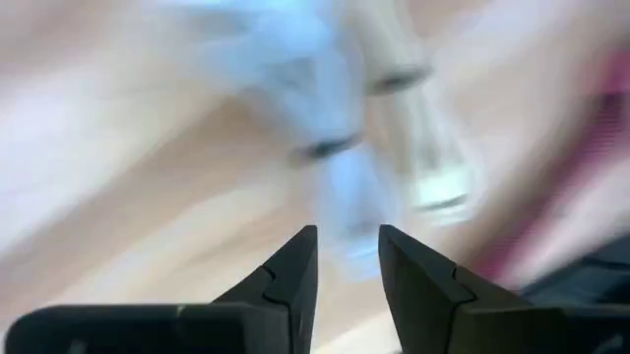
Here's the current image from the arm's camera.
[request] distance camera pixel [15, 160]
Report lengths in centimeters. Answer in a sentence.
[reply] Seen from the camera, pixel [15, 160] lies at a depth of 10.7 cm.
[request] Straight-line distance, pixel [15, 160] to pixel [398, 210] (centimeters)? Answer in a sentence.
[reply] The direct distance between pixel [15, 160] and pixel [398, 210] works out to 14.9 cm.
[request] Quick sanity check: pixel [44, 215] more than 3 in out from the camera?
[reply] Yes
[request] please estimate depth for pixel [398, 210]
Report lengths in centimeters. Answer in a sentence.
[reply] From where the picture was taken, pixel [398, 210] is about 15.1 cm away.
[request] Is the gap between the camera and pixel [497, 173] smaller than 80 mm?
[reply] No
